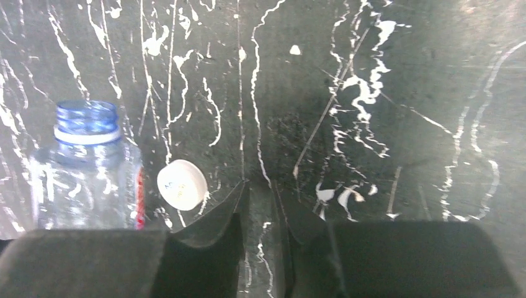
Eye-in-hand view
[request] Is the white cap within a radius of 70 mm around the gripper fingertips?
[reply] Yes.
